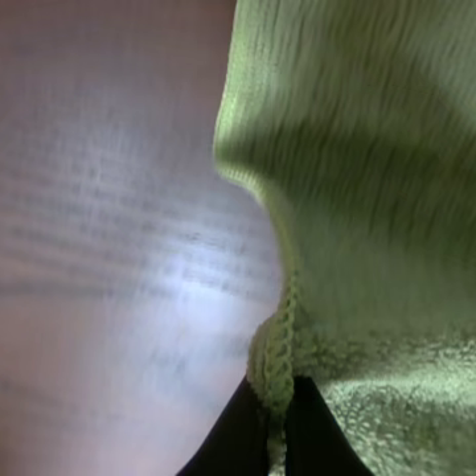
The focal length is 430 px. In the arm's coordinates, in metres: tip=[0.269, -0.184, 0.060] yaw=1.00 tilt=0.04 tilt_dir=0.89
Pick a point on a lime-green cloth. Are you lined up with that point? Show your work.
Lime-green cloth: pixel (456, 134)
Going straight down, the gripper lands at: (262, 243)
Error right in the image ≈ 0.058 m
Error up in the image ≈ 0.044 m
Image right, in the arm's axes = (cos(yaw), sin(yaw)) = (cos(1.00), sin(1.00)) = (0.540, 0.841)
Image up, in the arm's axes = (-sin(yaw), cos(yaw)) = (-0.841, 0.540)
Move = error right × image right + error up × image up = 0.058 × (0.540, 0.841) + 0.044 × (-0.841, 0.540) = (-0.006, 0.073) m
Goal = tip + move = (0.269, -0.184) + (-0.006, 0.073) = (0.263, -0.111) m
Distance to move = √((-0.006)² + 0.073²) = 0.073 m
Lined up (within 0.02 m)? 0.073 ≥ 0.02, so no
